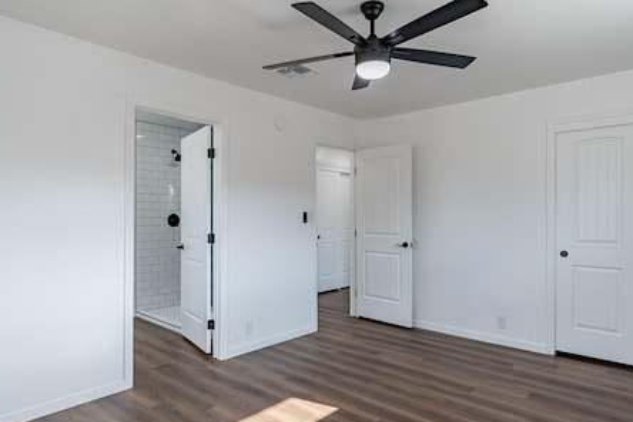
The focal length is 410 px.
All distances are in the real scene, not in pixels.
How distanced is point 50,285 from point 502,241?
4046 mm

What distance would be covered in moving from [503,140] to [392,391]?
9.06 feet

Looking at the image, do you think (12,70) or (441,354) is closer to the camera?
(12,70)

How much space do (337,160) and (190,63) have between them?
13.6 ft

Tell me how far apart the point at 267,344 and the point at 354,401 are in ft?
4.75

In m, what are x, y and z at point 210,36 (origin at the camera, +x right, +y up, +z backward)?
(-0.74, 1.22, -2.86)

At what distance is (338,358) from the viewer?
3.85 meters

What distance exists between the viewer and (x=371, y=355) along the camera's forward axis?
392 cm

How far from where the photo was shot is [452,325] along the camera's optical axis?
462cm

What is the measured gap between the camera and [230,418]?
107 inches

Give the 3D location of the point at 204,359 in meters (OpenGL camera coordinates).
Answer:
(-1.04, -1.38, -3.79)

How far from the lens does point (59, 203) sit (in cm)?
280

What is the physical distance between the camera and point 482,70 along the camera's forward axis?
3.56 metres

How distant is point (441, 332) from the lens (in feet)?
15.3

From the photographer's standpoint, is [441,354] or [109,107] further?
[441,354]

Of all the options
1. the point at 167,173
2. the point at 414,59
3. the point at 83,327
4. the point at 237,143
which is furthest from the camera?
the point at 167,173

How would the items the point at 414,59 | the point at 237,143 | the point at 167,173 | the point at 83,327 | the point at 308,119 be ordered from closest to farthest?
the point at 414,59, the point at 83,327, the point at 237,143, the point at 308,119, the point at 167,173

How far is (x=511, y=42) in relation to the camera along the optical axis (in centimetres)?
298

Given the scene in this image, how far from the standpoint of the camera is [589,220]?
3843 mm

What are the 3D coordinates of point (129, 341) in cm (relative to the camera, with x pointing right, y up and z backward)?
(-144, -100, -313)

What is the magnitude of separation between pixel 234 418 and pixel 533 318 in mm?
3040

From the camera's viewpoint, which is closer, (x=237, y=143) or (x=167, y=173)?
(x=237, y=143)

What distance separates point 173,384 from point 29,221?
161cm
